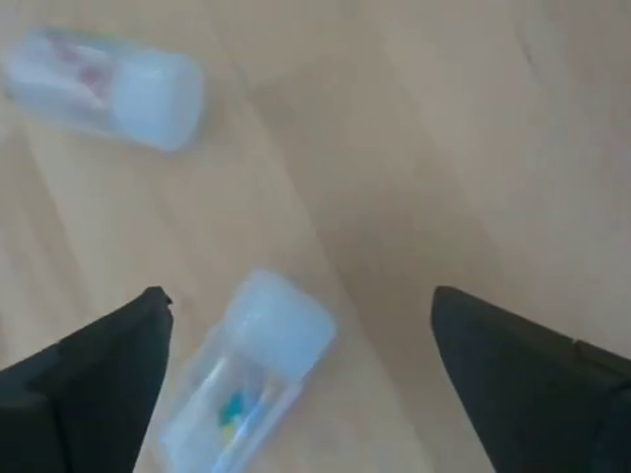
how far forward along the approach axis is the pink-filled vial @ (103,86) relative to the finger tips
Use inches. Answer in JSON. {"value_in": 1.9}
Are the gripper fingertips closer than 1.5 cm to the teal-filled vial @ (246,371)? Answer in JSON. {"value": false}
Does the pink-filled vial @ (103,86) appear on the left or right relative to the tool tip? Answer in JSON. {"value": "left"}
